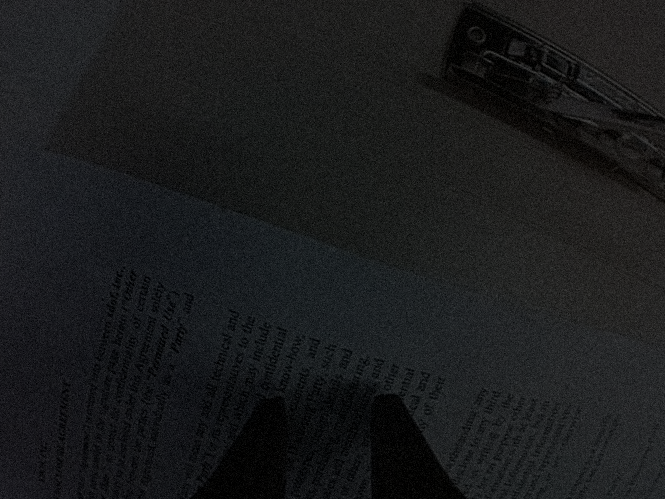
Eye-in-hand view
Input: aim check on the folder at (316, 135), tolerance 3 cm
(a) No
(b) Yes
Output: a
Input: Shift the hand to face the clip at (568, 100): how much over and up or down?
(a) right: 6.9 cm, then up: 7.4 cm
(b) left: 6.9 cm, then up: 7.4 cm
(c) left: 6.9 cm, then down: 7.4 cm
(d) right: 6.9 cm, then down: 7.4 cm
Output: a
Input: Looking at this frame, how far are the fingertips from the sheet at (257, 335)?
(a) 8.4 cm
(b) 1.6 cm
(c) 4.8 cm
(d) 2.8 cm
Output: d
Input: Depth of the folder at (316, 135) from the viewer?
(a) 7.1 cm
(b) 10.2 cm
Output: b
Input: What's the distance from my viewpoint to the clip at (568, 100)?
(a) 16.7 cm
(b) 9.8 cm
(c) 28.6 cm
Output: b
